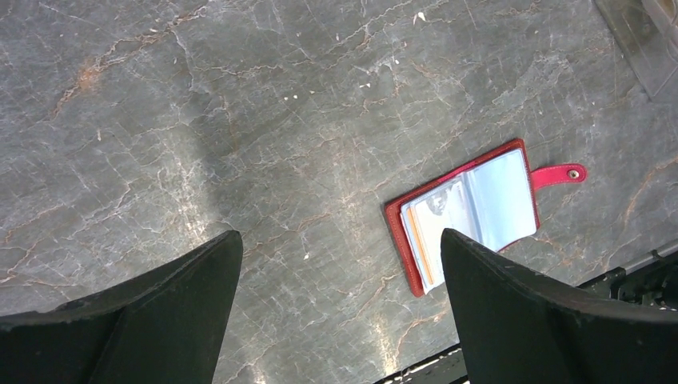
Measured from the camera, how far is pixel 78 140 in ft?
0.743

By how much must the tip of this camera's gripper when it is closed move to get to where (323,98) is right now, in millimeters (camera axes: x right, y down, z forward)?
(-15, -93, 122)

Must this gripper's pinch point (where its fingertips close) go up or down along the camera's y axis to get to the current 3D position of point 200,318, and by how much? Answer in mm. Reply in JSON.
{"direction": "down", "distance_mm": 20}

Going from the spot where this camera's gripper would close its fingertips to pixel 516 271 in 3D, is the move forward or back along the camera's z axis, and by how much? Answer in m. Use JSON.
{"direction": "back", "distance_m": 0.053}

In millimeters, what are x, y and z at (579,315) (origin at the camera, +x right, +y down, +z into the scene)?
(43, 22, 62)

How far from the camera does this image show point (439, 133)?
311mm

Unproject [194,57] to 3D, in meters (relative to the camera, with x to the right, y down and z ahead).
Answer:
(-0.103, -0.094, 0.237)

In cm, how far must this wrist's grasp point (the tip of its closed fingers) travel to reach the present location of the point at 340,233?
15.4

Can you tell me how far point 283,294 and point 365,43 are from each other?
218mm

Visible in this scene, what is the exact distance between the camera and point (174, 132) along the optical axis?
0.243m

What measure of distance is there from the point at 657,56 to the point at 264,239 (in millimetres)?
457

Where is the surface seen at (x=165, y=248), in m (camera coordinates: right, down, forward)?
(-0.135, 0.042, 0.259)

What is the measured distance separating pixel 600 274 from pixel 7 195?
23.05 inches

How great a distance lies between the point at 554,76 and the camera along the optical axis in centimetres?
33.8

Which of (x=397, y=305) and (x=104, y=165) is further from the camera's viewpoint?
(x=397, y=305)

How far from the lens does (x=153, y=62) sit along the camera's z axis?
230 mm

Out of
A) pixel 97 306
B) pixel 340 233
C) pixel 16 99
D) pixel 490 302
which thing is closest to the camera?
pixel 97 306

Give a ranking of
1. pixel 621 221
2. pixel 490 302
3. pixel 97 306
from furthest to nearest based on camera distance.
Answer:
1. pixel 621 221
2. pixel 490 302
3. pixel 97 306

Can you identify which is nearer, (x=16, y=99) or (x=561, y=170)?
(x=16, y=99)

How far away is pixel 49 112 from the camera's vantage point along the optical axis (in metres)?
0.218

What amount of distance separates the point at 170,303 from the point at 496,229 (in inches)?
12.71

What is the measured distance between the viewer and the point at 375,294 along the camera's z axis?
0.328 meters

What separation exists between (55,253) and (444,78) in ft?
1.072

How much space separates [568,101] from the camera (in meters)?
0.351

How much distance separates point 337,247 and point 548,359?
0.782ft

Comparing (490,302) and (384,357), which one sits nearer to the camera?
(490,302)

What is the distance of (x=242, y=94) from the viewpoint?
25.2 cm
